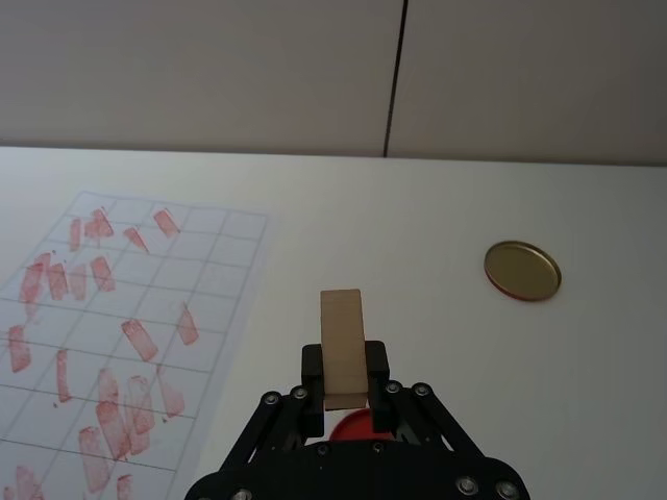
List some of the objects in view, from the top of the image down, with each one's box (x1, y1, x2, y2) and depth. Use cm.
1. white grid paper: [0, 192, 268, 500]; 35.5 cm
2. gold metal lid: [485, 241, 562, 301]; 36.6 cm

